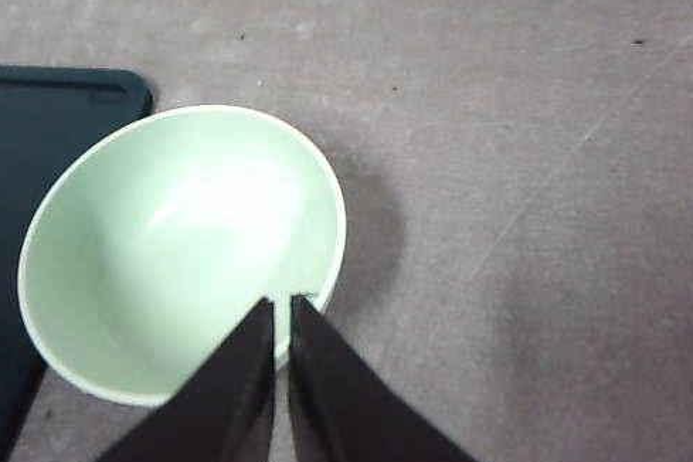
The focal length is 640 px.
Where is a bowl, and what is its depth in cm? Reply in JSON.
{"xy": [200, 211], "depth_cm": 33.9}
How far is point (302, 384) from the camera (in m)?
0.10
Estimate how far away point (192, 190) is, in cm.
34.0
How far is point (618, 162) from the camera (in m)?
0.31
